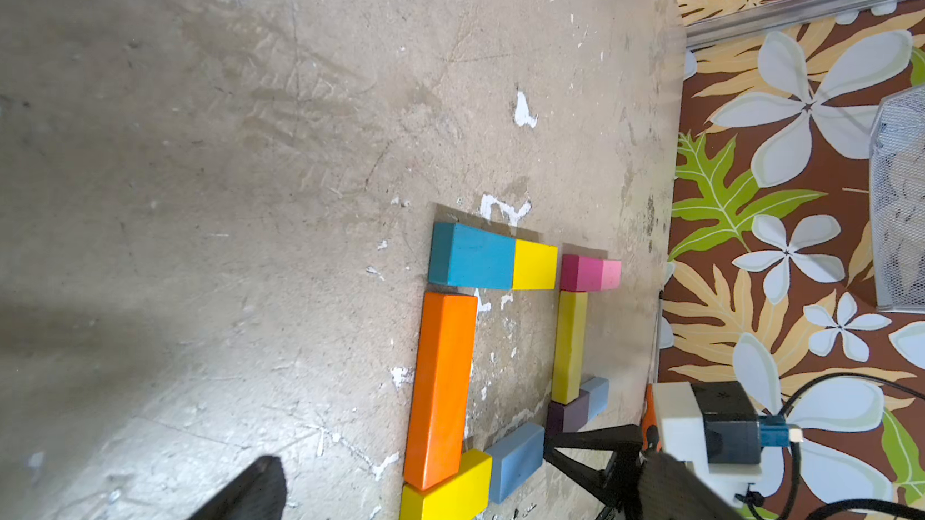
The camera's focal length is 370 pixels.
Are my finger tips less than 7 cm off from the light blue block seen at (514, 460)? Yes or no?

No

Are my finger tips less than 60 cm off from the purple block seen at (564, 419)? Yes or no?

Yes

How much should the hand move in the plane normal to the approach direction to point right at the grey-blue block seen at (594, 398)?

12.4 cm right / 18.9 cm down

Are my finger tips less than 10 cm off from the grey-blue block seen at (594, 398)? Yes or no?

No

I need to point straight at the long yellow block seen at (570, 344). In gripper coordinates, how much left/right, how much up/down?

8.5 cm right / 11.0 cm down

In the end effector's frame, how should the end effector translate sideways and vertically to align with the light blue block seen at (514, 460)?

2.9 cm right / 13.4 cm down

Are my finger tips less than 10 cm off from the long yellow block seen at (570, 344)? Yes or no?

No

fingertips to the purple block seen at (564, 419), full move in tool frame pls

8.0 cm right / 16.2 cm down / 16.4 cm forward

